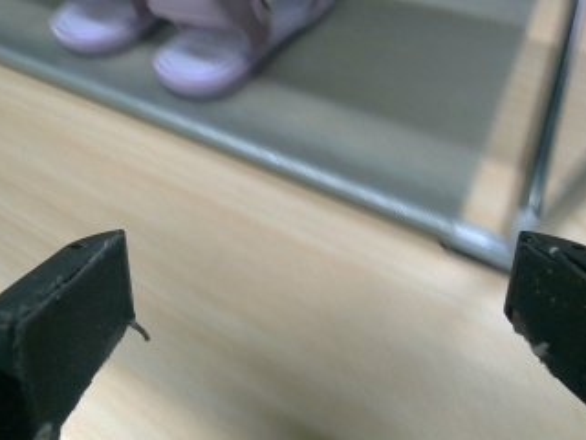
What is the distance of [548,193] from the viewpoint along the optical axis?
0.648 ft

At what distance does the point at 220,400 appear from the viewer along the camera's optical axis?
0.144 metres

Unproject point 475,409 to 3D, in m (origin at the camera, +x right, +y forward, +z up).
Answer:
(0.065, 0.144, -0.068)

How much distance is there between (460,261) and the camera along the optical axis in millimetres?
177

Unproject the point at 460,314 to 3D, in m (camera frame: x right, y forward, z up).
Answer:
(0.068, 0.163, -0.038)

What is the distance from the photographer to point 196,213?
0.189 metres

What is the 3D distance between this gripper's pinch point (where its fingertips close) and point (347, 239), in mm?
72

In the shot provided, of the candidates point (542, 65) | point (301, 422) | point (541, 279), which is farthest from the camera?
point (542, 65)

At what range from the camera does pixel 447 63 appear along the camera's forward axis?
0.249 m

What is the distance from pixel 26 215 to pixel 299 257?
13.3cm

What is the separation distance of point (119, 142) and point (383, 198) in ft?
0.469

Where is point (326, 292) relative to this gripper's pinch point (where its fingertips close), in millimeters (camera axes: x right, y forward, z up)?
(8, 55, -24)

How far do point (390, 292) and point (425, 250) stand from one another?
0.089ft

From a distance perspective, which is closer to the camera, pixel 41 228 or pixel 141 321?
pixel 141 321

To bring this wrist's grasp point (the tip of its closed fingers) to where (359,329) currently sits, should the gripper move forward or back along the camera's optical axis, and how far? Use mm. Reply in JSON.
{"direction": "forward", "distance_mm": 47}

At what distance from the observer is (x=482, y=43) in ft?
0.856

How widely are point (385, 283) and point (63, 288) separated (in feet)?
0.433

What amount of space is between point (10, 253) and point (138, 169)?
2.73 inches

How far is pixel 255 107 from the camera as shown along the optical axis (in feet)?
0.741

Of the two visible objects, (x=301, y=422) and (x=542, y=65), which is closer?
(x=301, y=422)

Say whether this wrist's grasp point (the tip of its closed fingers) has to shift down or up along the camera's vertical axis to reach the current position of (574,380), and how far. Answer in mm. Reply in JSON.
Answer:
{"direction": "down", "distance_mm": 23}

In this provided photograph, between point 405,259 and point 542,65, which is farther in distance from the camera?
point 542,65

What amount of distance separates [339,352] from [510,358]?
0.065 metres

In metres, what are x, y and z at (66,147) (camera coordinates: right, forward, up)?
(-0.123, 0.212, 0.039)

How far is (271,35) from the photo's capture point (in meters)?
0.245

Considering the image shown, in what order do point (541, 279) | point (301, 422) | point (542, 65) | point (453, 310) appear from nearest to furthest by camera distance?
point (541, 279) → point (301, 422) → point (453, 310) → point (542, 65)

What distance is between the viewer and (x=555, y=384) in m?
0.149
